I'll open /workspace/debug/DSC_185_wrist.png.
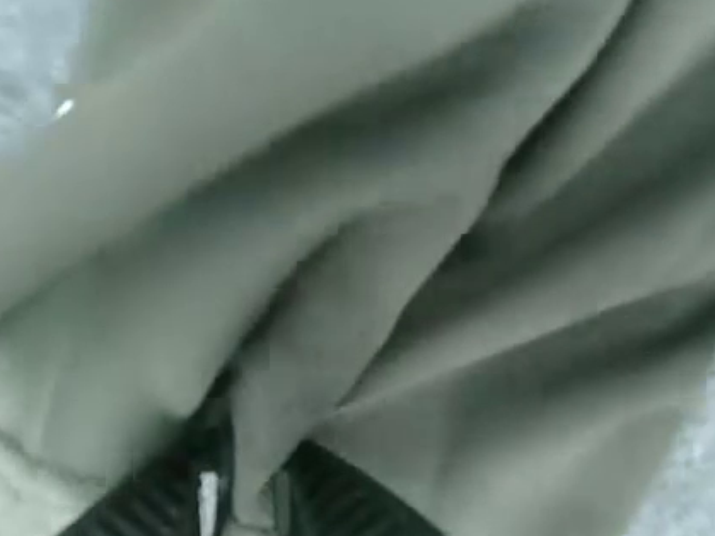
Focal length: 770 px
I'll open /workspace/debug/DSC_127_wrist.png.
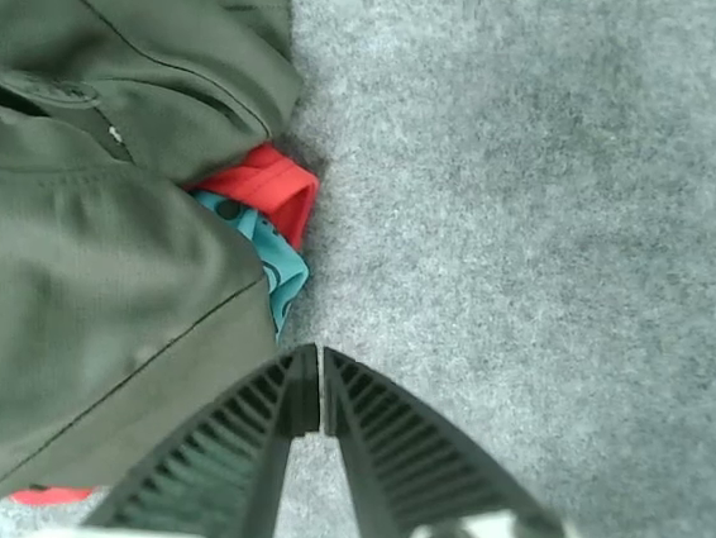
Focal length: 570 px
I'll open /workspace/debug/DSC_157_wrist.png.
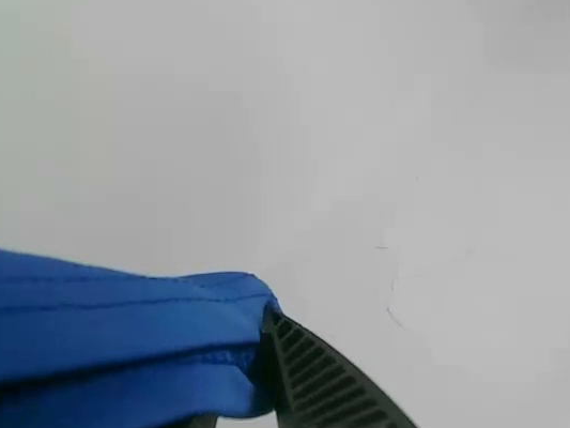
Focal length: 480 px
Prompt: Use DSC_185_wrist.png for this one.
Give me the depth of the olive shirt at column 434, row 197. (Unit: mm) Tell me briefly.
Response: Somewhere near 118 millimetres.

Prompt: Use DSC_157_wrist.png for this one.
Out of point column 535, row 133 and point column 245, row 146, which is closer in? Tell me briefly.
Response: It's point column 245, row 146.

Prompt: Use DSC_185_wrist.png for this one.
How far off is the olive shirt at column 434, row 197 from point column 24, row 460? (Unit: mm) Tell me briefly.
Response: Somewhere around 80 millimetres.

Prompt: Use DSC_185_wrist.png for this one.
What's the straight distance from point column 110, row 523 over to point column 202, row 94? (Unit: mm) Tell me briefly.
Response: 59 millimetres or so.

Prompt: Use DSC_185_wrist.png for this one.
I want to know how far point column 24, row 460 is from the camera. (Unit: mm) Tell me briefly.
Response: I'd say 124 millimetres.

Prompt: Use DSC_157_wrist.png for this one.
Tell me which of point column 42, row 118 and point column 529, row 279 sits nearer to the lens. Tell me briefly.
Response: That's point column 42, row 118.

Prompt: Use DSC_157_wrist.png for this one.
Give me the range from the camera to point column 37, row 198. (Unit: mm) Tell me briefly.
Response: I'd say 537 millimetres.

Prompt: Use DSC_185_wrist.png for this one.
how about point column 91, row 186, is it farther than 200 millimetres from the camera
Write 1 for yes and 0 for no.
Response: 0

